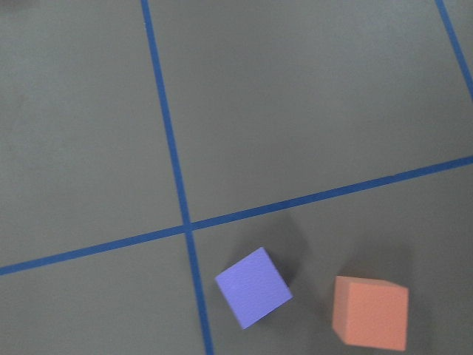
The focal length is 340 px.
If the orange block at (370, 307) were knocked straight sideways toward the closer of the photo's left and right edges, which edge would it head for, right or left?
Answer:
right
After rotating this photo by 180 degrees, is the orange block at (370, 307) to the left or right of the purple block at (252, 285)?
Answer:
left
